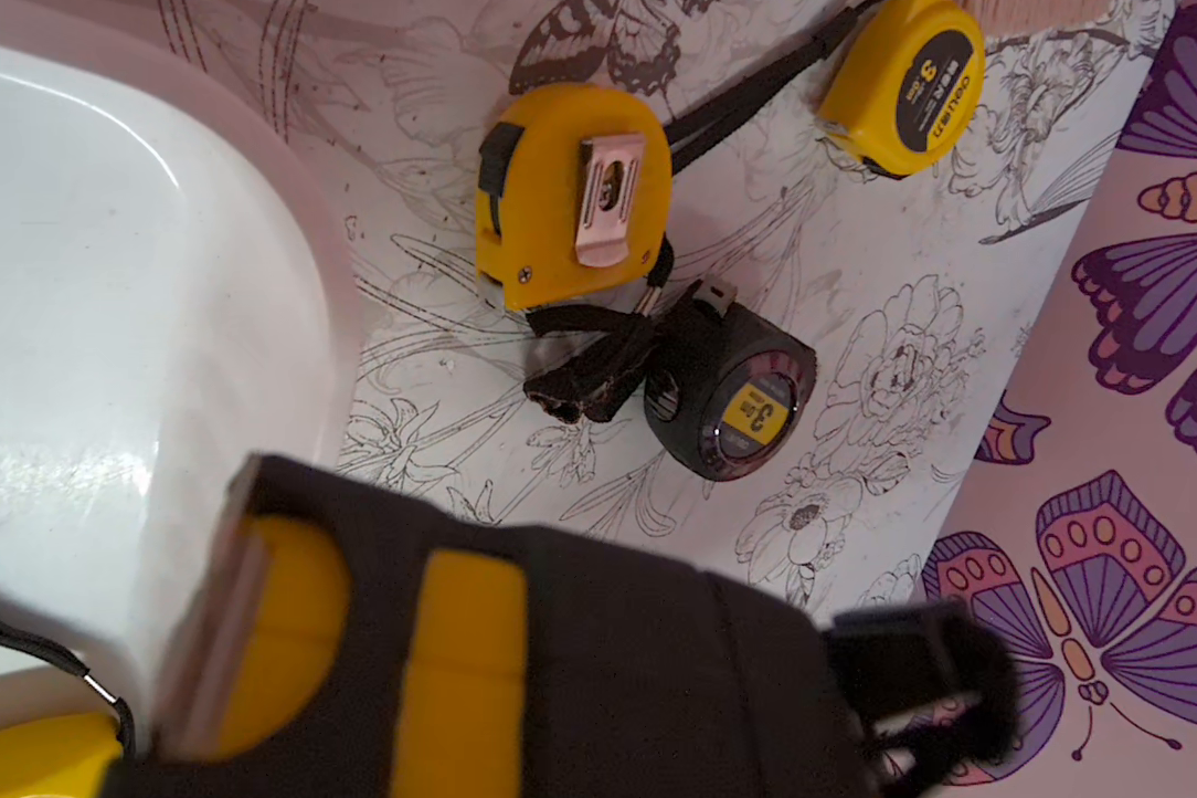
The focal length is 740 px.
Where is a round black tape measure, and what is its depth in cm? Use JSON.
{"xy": [733, 374], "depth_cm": 24.2}
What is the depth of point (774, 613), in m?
0.078
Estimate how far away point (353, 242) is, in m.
0.197
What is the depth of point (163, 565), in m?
0.203
